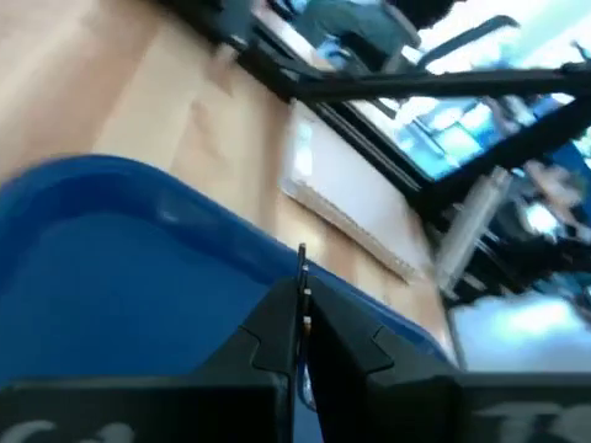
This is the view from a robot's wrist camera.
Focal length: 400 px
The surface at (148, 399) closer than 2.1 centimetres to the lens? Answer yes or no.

no

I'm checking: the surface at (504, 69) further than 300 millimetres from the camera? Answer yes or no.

yes

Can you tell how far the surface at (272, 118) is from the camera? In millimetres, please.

363 millimetres from the camera.

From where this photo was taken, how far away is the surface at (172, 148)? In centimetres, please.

Depth: 25.0 centimetres.

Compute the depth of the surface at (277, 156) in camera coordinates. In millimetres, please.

Around 336 millimetres.

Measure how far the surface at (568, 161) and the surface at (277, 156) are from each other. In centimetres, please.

I'd say 375.0 centimetres.

